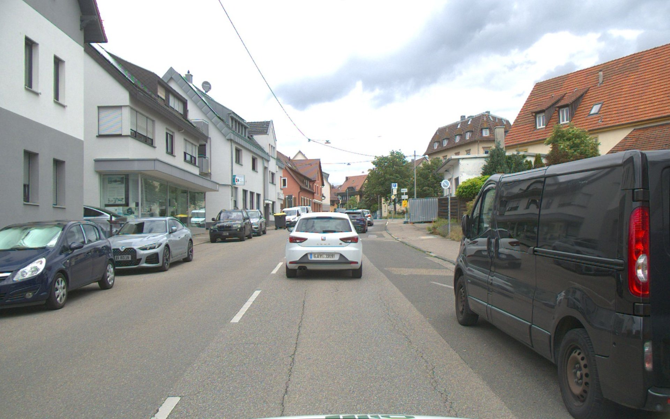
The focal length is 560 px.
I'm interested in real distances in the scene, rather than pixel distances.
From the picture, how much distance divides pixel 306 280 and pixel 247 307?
337cm

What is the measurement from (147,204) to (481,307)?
25.6 metres

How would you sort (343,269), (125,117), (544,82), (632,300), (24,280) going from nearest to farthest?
(632,300), (24,280), (343,269), (125,117), (544,82)

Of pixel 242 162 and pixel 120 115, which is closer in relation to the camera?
pixel 120 115

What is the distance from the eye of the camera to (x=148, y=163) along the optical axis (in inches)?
1066

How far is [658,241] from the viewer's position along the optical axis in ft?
11.7

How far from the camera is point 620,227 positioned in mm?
3766

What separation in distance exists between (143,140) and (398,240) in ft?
47.3

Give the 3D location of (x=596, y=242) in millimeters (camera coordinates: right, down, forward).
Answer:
(1831, 248, 4028)

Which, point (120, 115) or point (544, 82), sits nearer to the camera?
point (120, 115)

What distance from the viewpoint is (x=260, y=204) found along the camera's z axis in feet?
184

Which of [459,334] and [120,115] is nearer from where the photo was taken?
[459,334]

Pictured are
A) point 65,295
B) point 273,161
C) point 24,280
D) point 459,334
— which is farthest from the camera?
point 273,161

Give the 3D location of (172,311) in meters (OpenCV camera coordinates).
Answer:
(-2.59, 1.56, 8.72)

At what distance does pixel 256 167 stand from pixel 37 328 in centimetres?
4754

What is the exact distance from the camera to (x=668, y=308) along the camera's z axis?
11.7ft

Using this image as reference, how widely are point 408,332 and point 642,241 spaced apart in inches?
156

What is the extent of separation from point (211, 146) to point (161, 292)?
3602 centimetres

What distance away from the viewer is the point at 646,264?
360cm

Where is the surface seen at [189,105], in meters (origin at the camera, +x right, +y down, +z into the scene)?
(-12.38, -7.86, 46.26)

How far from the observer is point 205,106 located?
151 ft

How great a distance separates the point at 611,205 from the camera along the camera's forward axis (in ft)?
13.1

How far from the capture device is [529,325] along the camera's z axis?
17.3ft
